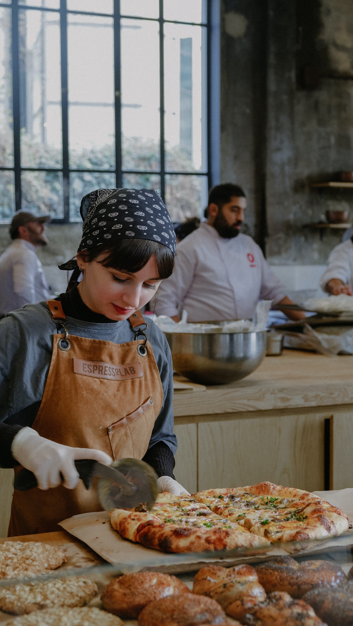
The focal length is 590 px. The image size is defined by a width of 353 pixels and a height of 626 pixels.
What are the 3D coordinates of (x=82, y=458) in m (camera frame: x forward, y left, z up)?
(1.11, 0.17, -0.27)

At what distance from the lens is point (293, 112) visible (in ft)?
22.4

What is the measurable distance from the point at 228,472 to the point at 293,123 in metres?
5.50

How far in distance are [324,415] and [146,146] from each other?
5232mm

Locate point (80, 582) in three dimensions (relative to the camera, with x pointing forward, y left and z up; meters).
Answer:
(0.65, 0.10, -0.29)

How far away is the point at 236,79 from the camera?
6.85 meters

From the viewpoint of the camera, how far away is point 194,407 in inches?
86.4

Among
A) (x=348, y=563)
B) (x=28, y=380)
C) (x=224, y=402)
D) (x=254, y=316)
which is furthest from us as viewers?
(x=254, y=316)

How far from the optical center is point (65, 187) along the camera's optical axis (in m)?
6.70

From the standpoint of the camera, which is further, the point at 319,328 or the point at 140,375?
the point at 319,328

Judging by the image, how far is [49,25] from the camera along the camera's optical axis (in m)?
6.56

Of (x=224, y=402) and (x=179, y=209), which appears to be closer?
(x=224, y=402)

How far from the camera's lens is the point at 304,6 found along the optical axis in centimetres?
677

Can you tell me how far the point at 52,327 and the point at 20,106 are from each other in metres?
5.82

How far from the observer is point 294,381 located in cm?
240

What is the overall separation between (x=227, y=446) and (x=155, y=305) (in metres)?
1.05

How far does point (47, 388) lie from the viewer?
133 cm

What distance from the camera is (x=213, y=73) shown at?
6945mm

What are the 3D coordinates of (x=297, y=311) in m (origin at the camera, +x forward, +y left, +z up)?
(3.56, -0.72, 0.01)

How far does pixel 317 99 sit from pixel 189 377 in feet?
18.4

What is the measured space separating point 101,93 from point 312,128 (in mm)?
2469

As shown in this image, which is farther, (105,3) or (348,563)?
(105,3)

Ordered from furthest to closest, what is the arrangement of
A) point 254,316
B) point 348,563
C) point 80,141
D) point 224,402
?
point 80,141, point 254,316, point 224,402, point 348,563
